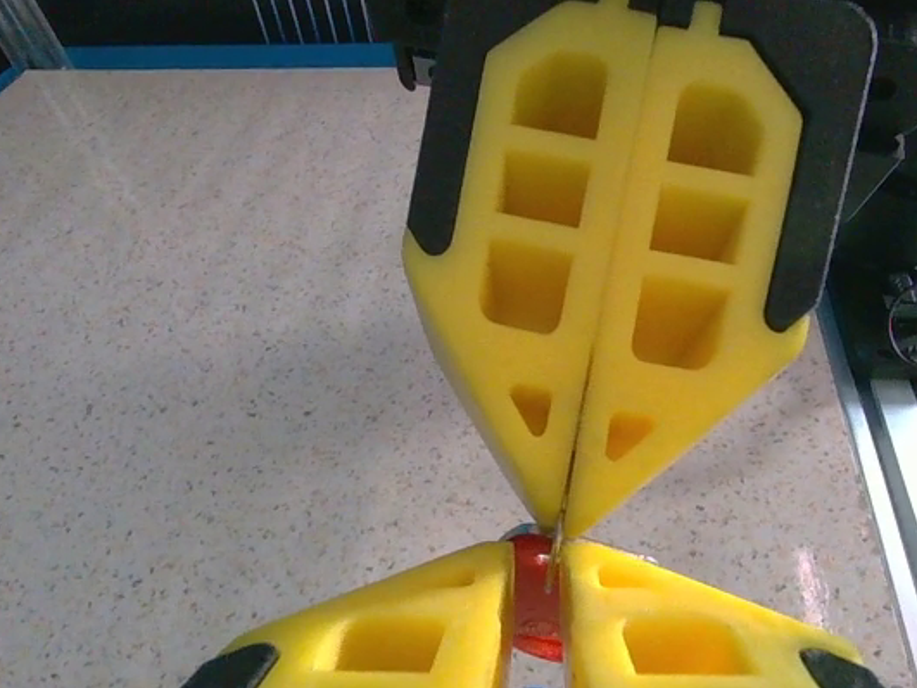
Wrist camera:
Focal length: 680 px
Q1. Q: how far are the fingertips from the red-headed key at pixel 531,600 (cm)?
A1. 0.7 centimetres

